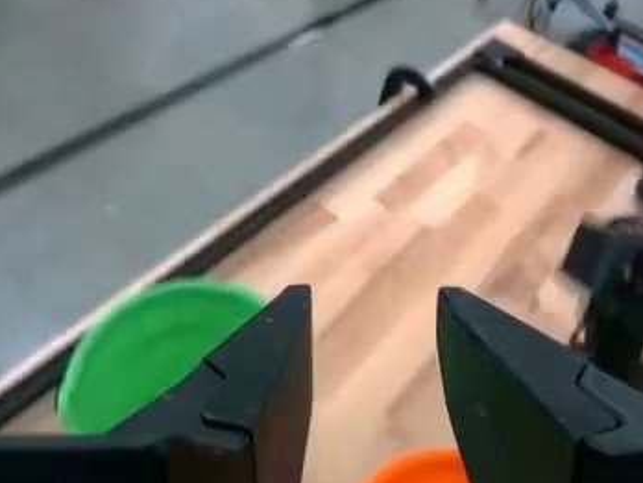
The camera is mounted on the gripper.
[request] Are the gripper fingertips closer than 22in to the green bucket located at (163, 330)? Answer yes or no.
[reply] Yes.
